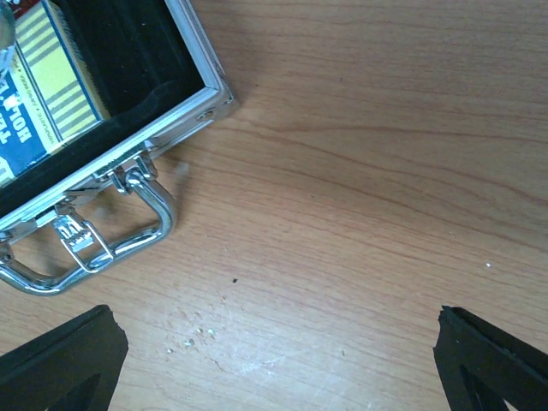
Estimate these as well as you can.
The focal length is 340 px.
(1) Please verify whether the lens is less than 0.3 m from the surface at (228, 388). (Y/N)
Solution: Y
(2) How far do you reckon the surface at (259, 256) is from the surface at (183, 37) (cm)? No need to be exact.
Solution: ~10 cm
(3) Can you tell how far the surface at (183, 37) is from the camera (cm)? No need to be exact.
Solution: ~14 cm
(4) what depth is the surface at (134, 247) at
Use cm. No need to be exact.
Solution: ~17 cm
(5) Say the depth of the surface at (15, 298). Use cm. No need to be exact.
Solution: ~20 cm
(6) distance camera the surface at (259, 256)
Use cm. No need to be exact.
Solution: ~17 cm
